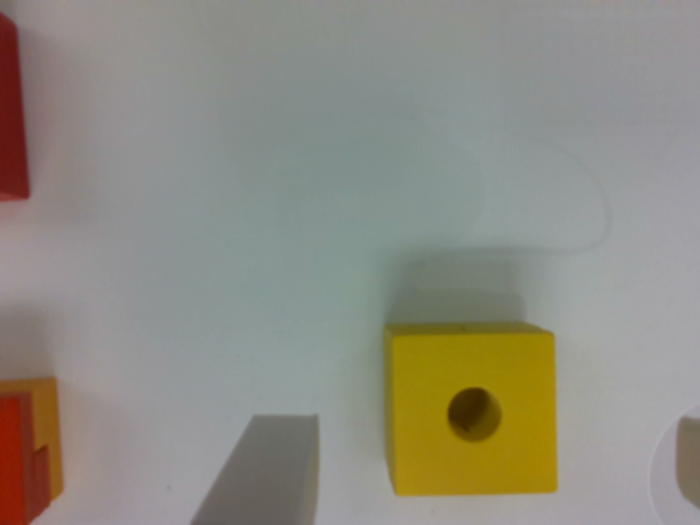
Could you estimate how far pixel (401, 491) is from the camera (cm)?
~20.7 centimetres.
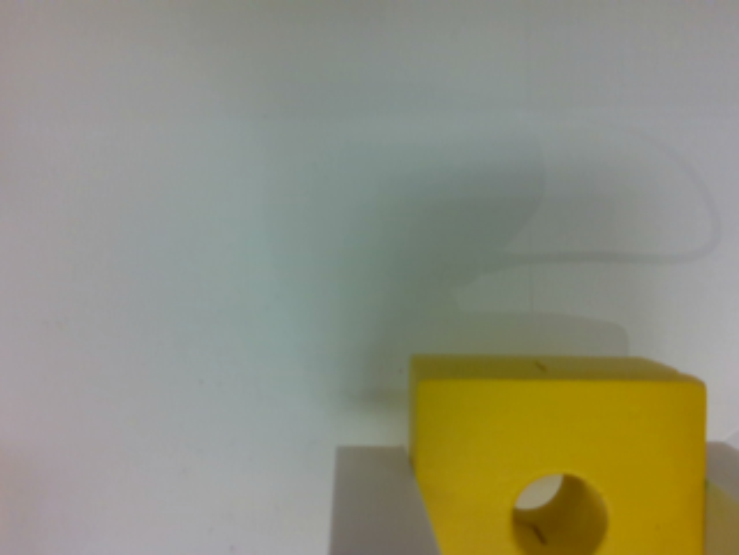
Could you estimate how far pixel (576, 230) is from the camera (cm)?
~17.1 centimetres.
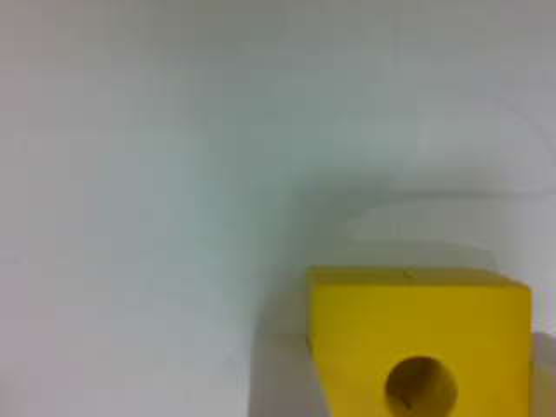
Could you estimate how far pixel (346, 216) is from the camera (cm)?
~15.1 centimetres.
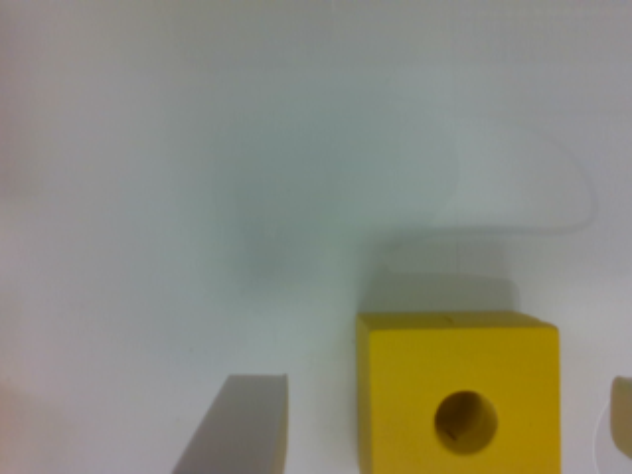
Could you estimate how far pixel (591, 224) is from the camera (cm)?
~18.9 centimetres.
